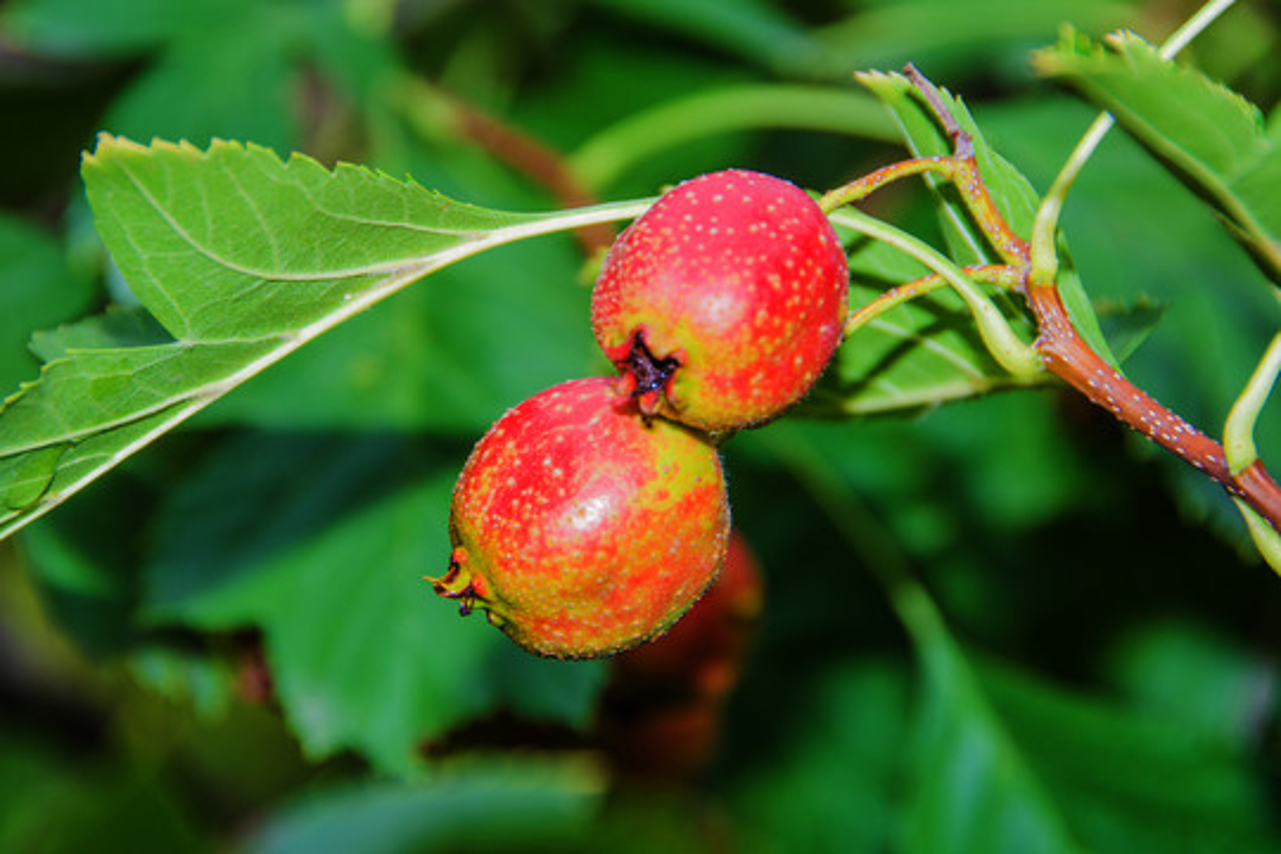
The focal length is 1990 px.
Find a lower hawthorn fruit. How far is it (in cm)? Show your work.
Location: (587, 523)
Opposite edges: (437, 591), (717, 459)
Span in the image = sqrt((717 - 437)^2 + (591 - 459)^2) = 310 px
True span ≈ 1.9 cm
Distance from the camera = focal length * true span / span in the image = 1990 * 1.9 / 310 = 12.2 cm
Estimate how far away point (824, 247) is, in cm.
12.0
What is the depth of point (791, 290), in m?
0.118
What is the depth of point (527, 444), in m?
0.123
